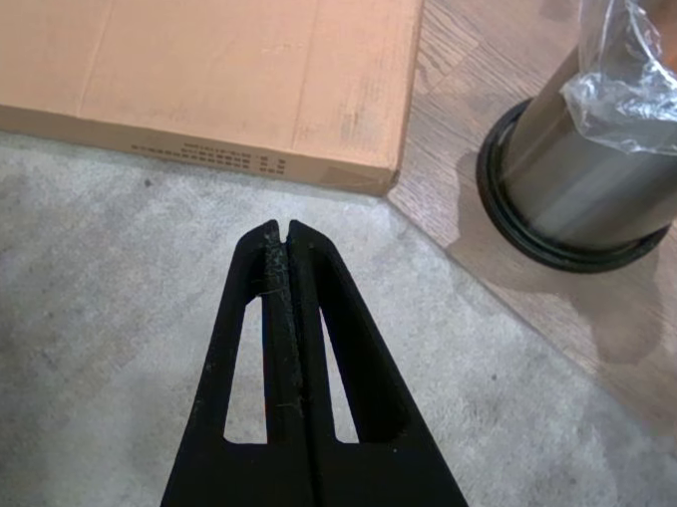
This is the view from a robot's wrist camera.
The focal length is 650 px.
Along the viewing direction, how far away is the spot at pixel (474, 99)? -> It's roughly 891 millimetres from the lens.
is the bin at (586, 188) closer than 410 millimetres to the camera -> no
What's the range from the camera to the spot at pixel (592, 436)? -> The camera is 753 millimetres from the spot at pixel (592, 436).
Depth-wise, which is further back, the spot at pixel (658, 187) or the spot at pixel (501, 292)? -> I think the spot at pixel (501, 292).
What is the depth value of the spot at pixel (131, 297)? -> 733 millimetres.
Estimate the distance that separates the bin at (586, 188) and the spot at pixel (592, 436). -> It's about 271 millimetres.
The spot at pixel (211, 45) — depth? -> 775 millimetres.
